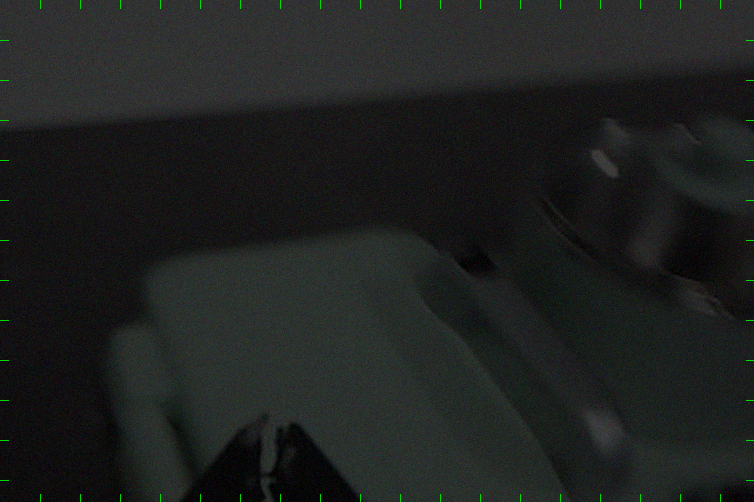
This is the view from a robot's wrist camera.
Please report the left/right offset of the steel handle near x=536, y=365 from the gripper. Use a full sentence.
The left-right offset of the steel handle near x=536, y=365 with respect to the end effector is 4.3 in right.
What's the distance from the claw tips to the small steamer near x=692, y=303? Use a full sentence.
The small steamer near x=692, y=303 is located 13.2 in from the end effector's fingertips.
